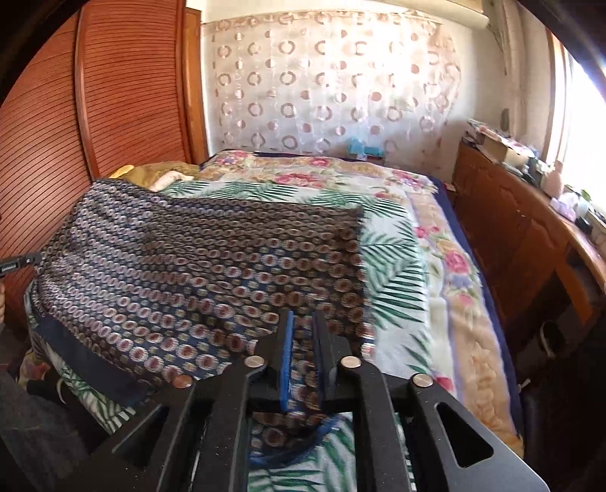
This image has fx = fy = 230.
**Question:** What is the true 3D distance from the spot at pixel <288, 172> to the spot at pixel <446, 377>? Measure in meters.
**Answer:** 1.19 metres.

**Question:** i need the depth for the spot at pixel <355, 57>
Measure in meters.
**Answer:** 1.33 metres.

**Question:** Depth estimate for the spot at pixel <430, 185>, please. Measure in meters.
**Answer:** 1.20 metres.

**Question:** Order the spot at pixel <449, 165> and the spot at pixel <288, 172> by distance to the camera: which is closest?
**Answer:** The spot at pixel <288, 172>.

